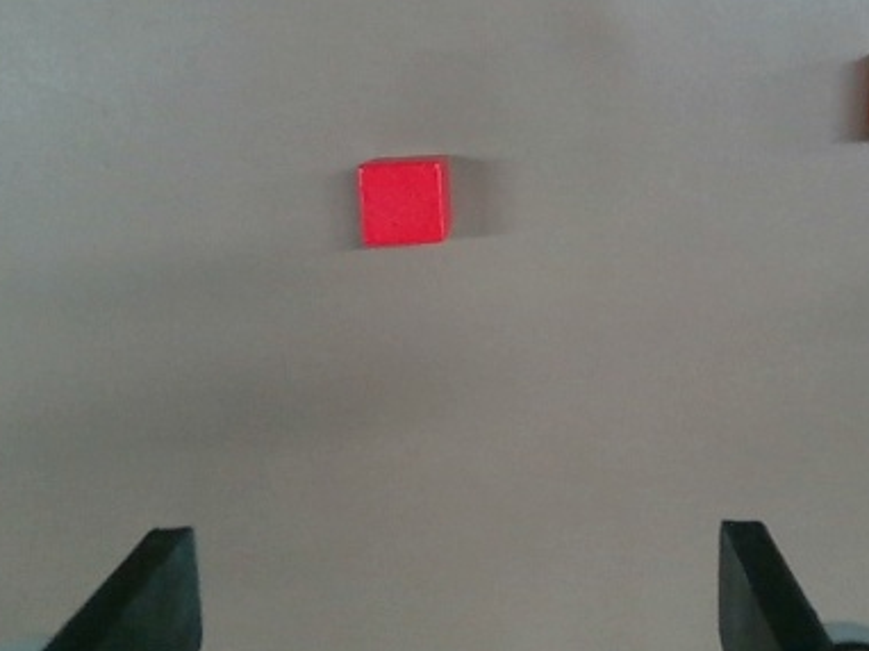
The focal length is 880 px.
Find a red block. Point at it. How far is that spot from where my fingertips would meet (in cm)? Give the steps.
Where the fingertips would meet: at (464, 542), depth ≈ 16.4 cm
Red block: at (403, 192), depth ≈ 51.7 cm
Forward = object depth − fingertip depth = 51.7 − 16.4 = 35.3 cm
Right of the fingertips ≈ -5.7 cm
Down from the fingertips ≈ -7.2 cm
Straight-line distance = √(forward² + right² + down²) = √(35.3² + (-5.7)² + (-7.2)²) = 36.5 cm
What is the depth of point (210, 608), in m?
0.602
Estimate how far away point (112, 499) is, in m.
0.590
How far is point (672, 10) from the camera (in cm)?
54.6
